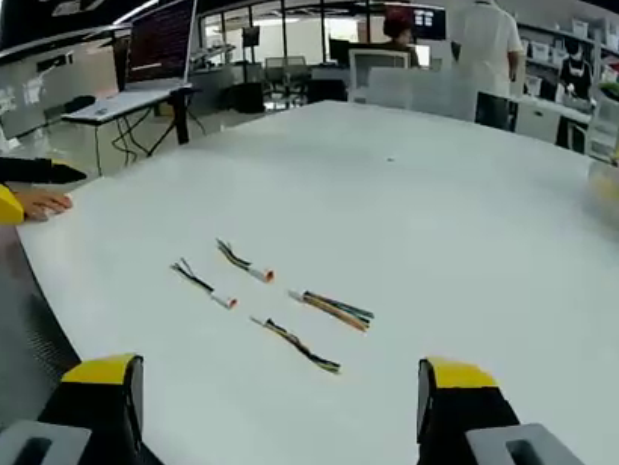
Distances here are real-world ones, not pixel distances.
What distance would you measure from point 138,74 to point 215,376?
0.893 m

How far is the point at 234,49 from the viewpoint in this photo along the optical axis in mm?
4771

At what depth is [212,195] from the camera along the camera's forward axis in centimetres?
48.8

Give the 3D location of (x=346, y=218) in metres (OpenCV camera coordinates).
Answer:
(0.049, -0.019, 0.420)

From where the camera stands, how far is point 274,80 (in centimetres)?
481.8

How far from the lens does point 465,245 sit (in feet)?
1.191

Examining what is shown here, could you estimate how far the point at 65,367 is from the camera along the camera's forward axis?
20.7cm

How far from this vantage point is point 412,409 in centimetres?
19.3

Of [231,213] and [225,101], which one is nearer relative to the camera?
[231,213]

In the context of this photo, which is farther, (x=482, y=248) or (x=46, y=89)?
(x=46, y=89)

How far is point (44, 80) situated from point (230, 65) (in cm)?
325.1

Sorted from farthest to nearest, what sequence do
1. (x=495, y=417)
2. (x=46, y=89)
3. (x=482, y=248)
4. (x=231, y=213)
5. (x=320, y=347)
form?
(x=46, y=89) → (x=231, y=213) → (x=482, y=248) → (x=320, y=347) → (x=495, y=417)

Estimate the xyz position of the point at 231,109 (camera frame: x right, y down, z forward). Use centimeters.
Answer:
(-117.0, -190.2, 456.6)

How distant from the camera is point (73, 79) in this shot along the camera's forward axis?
3.779 meters

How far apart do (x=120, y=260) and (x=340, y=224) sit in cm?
28.2

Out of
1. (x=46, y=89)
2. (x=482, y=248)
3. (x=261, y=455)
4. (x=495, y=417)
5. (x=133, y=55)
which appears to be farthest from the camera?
(x=46, y=89)

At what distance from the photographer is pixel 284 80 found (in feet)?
15.429

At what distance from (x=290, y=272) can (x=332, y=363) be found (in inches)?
4.67

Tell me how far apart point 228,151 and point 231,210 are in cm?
29.1

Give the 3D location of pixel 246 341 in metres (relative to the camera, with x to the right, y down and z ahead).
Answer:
(-0.050, 0.091, 0.251)

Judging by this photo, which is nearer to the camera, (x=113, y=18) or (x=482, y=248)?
(x=482, y=248)

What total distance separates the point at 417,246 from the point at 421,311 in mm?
106

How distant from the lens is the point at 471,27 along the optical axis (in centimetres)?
193.4
